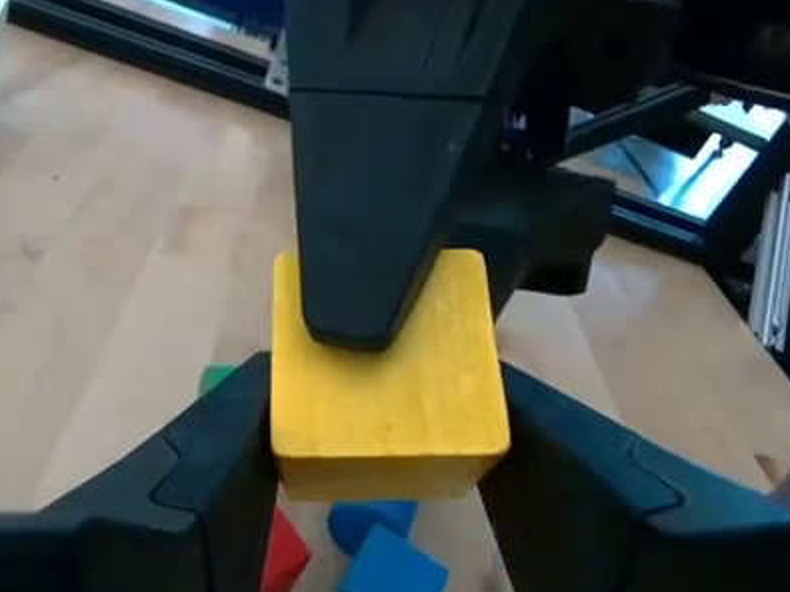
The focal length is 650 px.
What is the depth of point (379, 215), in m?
0.086
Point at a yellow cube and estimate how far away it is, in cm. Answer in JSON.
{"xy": [389, 395], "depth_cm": 8.2}
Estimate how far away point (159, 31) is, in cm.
56.8
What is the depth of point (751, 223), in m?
0.581
